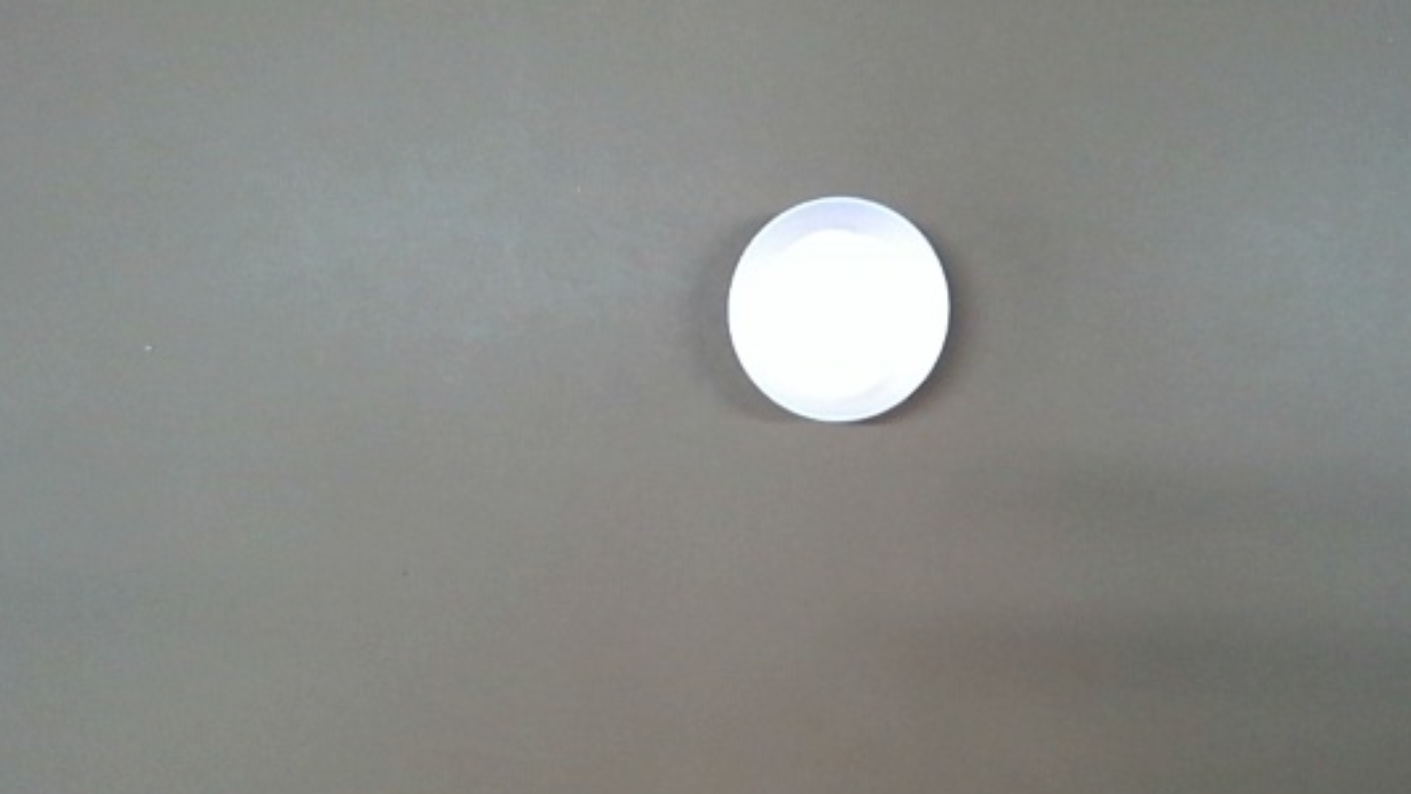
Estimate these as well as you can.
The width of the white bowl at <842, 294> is 12.1cm.
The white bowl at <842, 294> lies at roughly 59.9cm from the camera.
